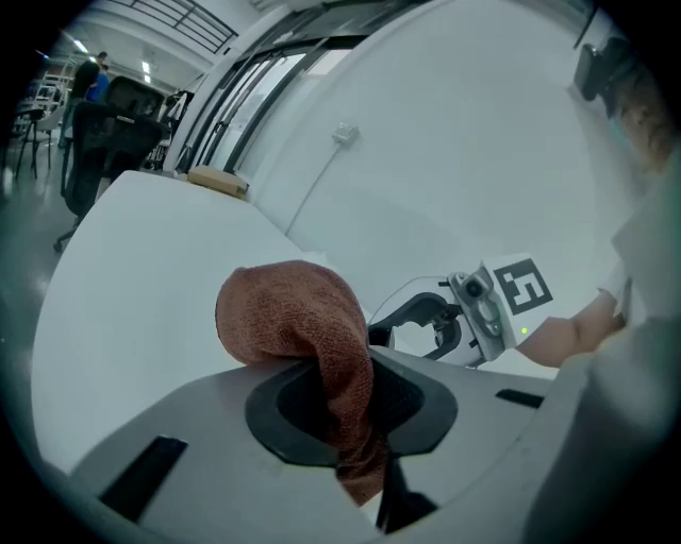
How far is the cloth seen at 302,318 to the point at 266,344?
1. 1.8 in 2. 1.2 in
2
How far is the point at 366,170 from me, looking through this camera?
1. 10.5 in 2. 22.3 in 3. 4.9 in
2
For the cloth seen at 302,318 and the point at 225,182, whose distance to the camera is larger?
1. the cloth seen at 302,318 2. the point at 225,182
2
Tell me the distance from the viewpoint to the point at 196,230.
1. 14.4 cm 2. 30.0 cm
2
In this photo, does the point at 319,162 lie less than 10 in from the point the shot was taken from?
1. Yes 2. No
2
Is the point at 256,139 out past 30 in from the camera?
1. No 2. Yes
2
